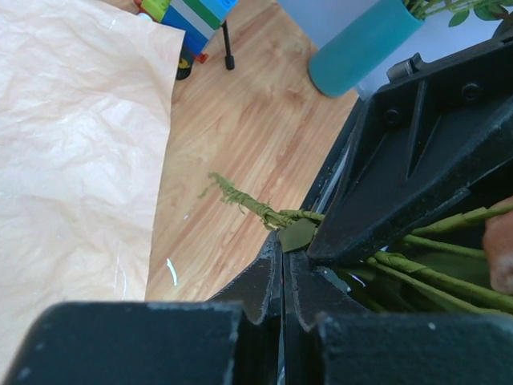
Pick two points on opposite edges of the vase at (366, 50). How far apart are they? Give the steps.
Actual span ≈ 8.5 cm
Endpoints: (346, 27), (378, 64)
Span in the image = √((378 − 346)² + (64 − 27)²) = 49 px
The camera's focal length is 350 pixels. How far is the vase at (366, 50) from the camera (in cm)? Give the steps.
Depth = focal length × actual span / span in the image = 350 × 8.5 / 49 = 60.7 cm
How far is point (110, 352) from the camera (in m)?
0.03
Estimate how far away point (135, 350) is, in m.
0.03
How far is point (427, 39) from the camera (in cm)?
68.7
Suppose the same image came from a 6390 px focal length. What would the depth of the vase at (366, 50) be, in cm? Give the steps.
Depth = focal length × actual span / span in the image = 6390 × 8.5 / 49 = 1108.5 cm
